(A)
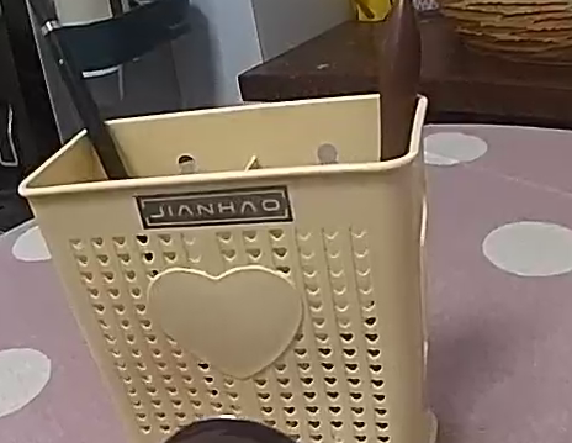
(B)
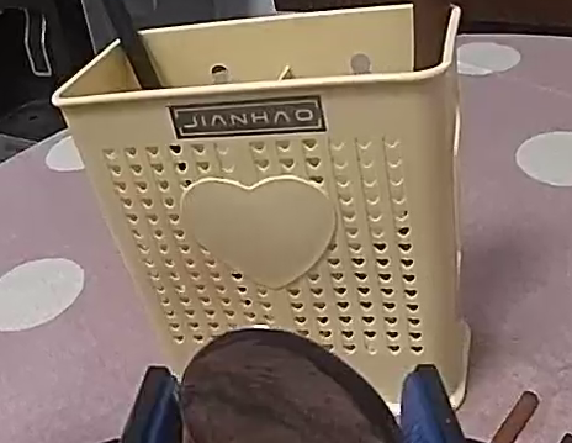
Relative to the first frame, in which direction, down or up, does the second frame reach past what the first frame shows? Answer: down
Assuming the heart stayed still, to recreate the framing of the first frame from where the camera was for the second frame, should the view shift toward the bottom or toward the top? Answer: toward the top
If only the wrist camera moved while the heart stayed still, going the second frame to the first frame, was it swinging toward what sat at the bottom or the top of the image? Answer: the top
